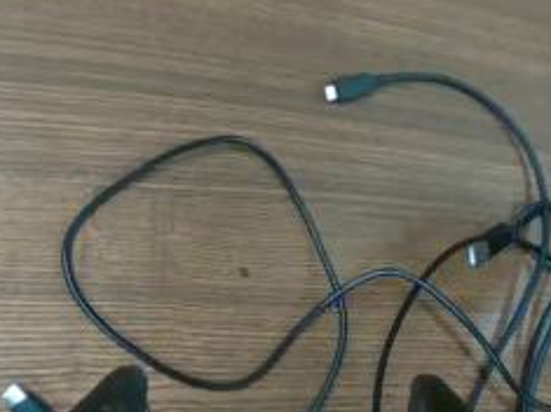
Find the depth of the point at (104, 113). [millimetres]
Roughly 353 mm.
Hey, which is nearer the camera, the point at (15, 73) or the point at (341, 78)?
The point at (15, 73).
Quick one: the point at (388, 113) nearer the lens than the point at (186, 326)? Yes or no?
No.
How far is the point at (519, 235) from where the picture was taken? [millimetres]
Roughly 438 mm.
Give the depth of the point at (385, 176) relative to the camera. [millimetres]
Roughly 411 mm.
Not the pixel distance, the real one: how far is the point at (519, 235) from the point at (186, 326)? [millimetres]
Roughly 206 mm.
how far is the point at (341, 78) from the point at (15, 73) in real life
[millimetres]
Roughly 170 mm.
